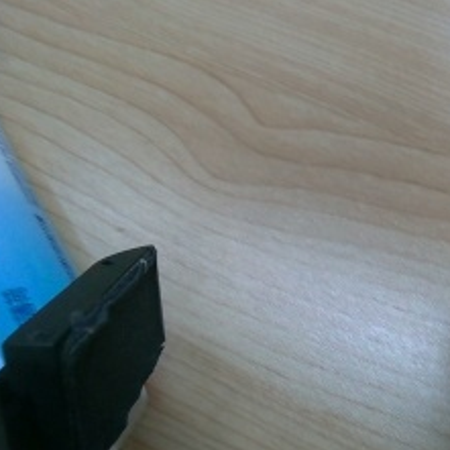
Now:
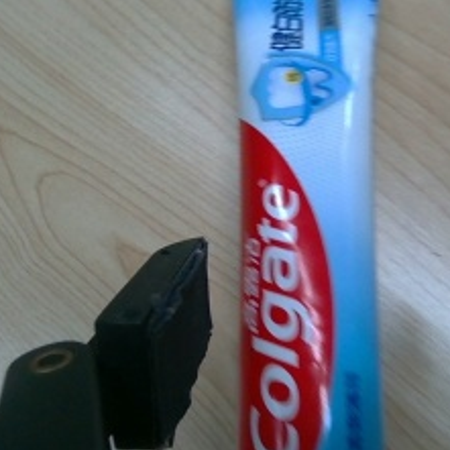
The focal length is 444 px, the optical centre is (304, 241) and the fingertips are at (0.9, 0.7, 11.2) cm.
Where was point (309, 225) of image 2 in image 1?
out of view
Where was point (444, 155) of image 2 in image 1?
[128, 132]
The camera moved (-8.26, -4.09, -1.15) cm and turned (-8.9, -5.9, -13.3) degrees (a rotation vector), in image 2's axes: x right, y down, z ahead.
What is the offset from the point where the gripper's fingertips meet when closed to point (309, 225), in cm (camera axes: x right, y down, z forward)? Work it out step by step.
Match in image 1: out of view, so can't triangulate
Depth ≈ 13.0 cm
Right of the camera = (x - centre x) × depth / focal length = (309 - 304) × 13.0 / 444 = 0.1 cm
Down from the camera = (y - centre y) × depth / focal length = (225 - 241) × 13.0 / 444 = -0.5 cm
From the fingertips = (right, down, depth) - fingertips = (0.1, -0.5, 13.0) - (0.9, 0.7, 11.2) = (-0.8, -1.2, 1.8) cm
Between the fingers? no
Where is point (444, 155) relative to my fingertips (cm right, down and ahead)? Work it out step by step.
Match in image 1: (128, 132)
Lens distortion: small
With the camera's turn undone = (128, 132) rotated by (8.9, 5.9, 13.3) degrees = (208, 27)
Shift in x = 208 - 444 = -236 px
Pixels from centre = 208 - 304 = -96 px
Depth = (focal length × move right - pixels from centre × move ahead) / shift = (444 × (-8.26) - (-96) × (-1.15)) / (-236) = (-3667.44 - 110.4) / (-236) = -3777.84 / (-236) = 16.0 cm
Right of the camera = (x - centre x) × depth / focal length = (444 - 304) × 16.0 / 444 = 5.0 cm
Down from the camera = (y - centre y) × depth / focal length = (155 - 241) × 16.0 / 444 = -3.1 cm
From the fingertips = (right, down, depth) - fingertips = (5.0, -3.1, 16.0) - (0.9, 0.7, 11.2) = (4.1, -3.8, 4.8) cm
Between the fingers? no
